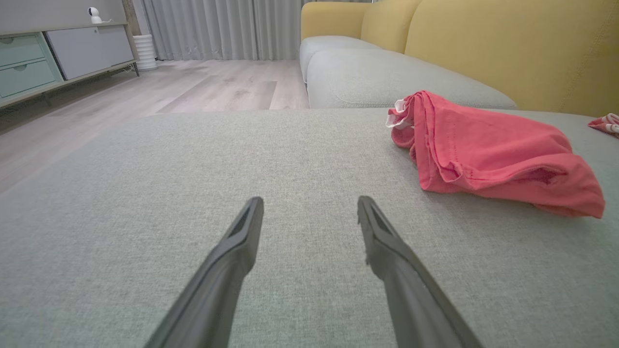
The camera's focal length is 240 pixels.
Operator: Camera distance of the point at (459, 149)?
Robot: 20.6 cm
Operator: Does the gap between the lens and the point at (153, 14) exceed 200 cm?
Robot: Yes
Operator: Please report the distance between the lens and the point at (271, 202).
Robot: 21.2 cm
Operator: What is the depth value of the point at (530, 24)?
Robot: 67.9 cm
